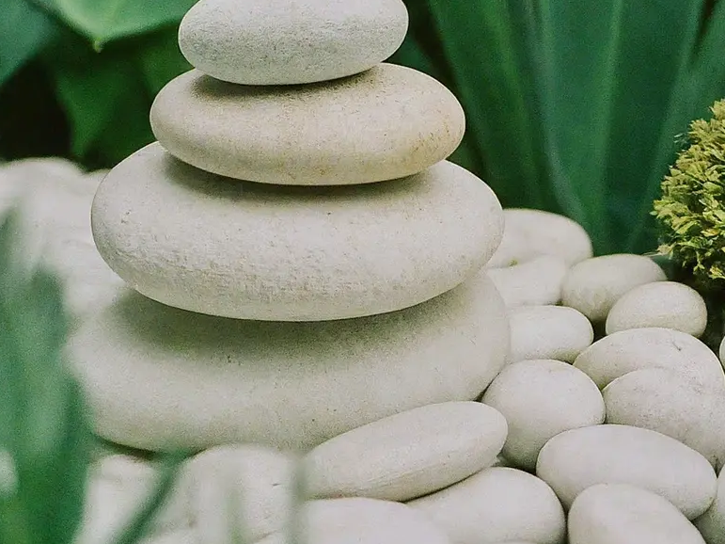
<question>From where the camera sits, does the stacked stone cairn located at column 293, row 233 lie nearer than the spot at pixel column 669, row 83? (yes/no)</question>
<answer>Yes.</answer>
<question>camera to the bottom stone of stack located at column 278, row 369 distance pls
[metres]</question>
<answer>Approximately 0.699 metres.</answer>
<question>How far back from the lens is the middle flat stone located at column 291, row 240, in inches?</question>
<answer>It's 26.8 inches away.</answer>
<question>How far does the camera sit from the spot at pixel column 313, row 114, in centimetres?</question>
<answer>Looks like 68.9 centimetres.</answer>
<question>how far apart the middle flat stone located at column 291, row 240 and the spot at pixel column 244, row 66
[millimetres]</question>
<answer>Looks like 66 millimetres.</answer>
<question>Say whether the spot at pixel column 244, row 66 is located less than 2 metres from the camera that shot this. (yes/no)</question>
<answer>Yes.</answer>
